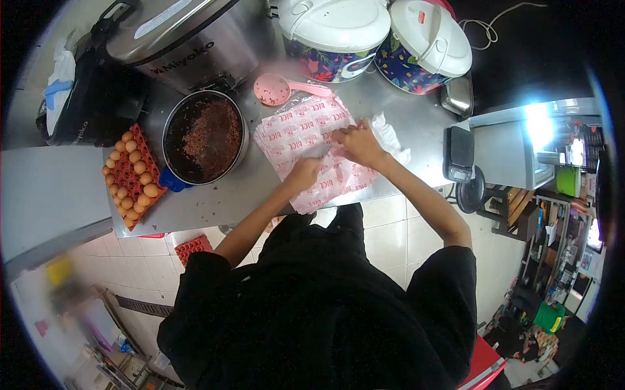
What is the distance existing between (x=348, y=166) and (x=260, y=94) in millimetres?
311

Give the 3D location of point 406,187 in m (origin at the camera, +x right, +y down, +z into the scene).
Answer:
(0.196, -0.018, 0.355)

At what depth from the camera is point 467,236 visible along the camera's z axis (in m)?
0.27

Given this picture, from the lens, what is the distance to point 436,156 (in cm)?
54.0

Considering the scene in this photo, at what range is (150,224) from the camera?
0.57m

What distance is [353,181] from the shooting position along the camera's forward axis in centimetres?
53.8

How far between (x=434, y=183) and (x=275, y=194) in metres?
0.50

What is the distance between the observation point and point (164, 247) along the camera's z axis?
1.38 meters

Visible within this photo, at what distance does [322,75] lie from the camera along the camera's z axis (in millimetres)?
448

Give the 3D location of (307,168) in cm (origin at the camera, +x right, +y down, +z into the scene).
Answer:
(0.5, -6.2, 44.3)

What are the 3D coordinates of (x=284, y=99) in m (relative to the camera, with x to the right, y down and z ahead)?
(-0.057, -0.268, 0.508)

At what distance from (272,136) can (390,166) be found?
0.32 m

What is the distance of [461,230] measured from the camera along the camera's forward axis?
10.87 inches

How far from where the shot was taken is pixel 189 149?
1.694 feet

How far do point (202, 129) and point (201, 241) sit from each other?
1.01 metres

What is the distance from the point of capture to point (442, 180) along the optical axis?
0.55 metres

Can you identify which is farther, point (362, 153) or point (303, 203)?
point (303, 203)

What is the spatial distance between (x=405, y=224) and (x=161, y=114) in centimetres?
160.5

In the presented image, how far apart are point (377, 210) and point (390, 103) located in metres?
1.06
